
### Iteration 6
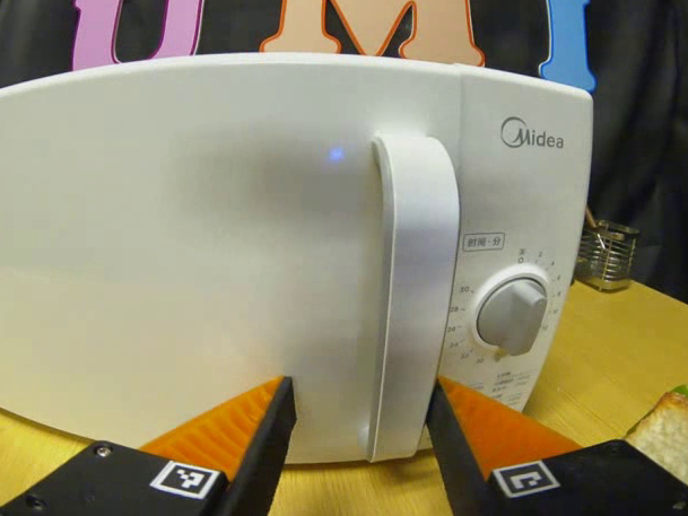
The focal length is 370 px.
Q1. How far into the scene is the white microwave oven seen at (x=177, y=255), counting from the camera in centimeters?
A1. 12.3

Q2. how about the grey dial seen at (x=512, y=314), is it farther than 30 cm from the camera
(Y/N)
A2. N

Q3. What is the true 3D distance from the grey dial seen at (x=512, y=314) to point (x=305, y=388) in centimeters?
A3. 9.7

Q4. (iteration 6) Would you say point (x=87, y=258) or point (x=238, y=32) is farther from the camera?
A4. point (x=238, y=32)

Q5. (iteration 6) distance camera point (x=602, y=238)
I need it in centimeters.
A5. 42.7


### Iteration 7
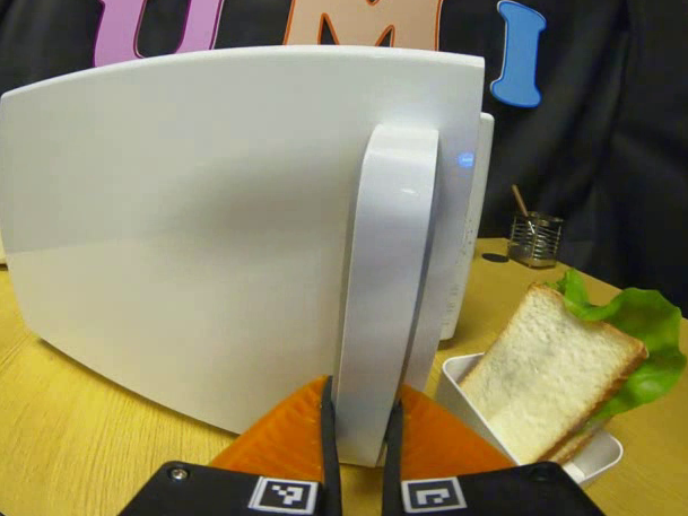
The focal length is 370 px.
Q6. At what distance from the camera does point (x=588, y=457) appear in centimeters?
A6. 16.4

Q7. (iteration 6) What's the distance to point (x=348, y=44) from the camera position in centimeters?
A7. 41.8

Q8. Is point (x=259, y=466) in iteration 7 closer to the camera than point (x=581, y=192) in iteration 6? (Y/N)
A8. Y

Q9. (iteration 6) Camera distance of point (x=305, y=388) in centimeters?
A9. 15.0

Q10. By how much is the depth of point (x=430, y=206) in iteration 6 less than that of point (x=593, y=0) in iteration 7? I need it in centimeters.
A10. 44.5

